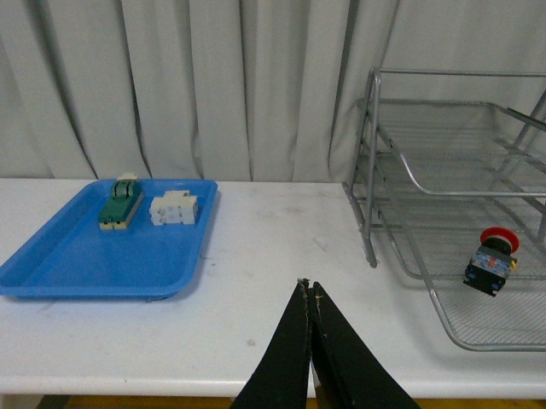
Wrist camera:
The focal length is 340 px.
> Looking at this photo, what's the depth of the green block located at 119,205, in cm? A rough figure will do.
About 61cm.
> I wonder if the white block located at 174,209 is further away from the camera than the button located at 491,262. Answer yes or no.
Yes.
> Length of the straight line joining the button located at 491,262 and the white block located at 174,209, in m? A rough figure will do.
About 0.47m.
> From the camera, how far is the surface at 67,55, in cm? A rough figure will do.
About 61cm.
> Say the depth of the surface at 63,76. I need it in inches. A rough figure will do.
About 25in.
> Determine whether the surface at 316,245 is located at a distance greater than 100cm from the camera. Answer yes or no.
No.
